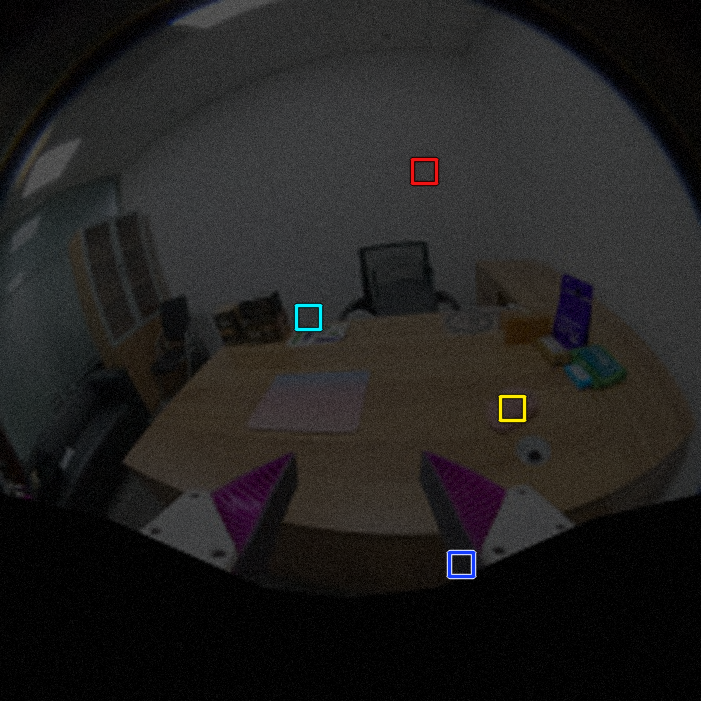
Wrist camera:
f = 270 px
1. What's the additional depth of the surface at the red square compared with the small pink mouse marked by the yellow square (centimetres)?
113.7 cm
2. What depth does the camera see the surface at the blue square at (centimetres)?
6.8 cm
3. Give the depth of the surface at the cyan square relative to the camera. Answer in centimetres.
226.3 cm
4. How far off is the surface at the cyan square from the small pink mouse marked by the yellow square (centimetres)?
198.6 cm
